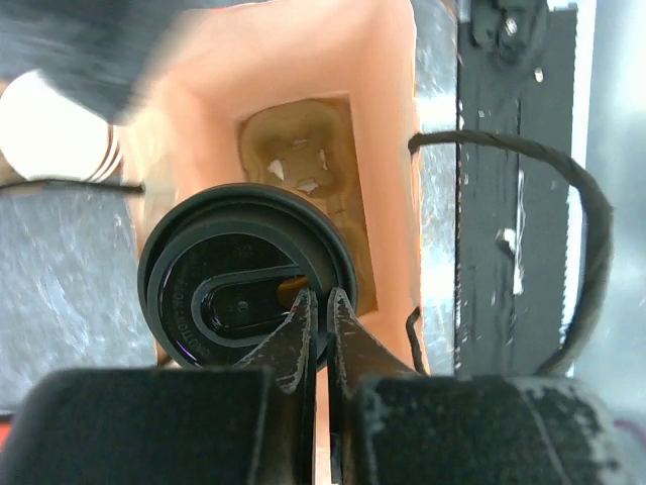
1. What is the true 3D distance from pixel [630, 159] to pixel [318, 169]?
32.1 centimetres
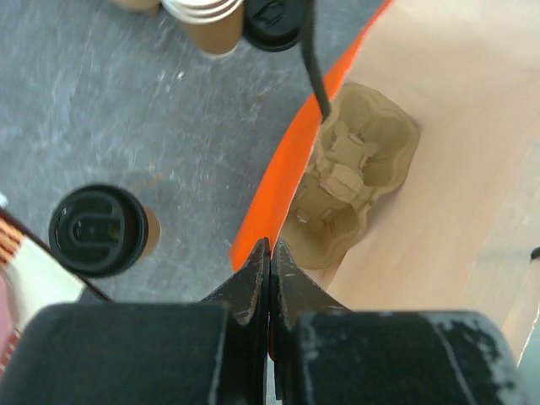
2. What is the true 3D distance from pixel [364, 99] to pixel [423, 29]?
8.9 centimetres
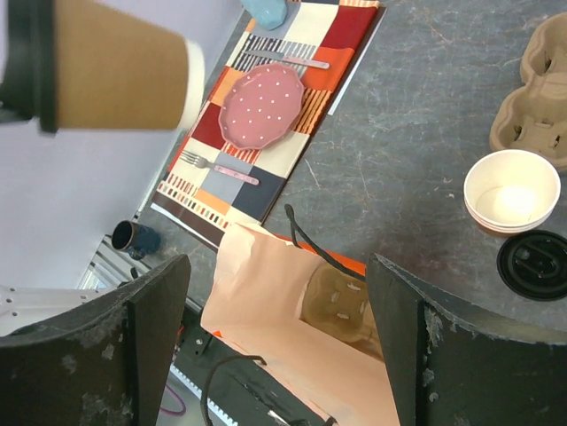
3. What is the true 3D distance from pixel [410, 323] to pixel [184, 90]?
19.9 centimetres
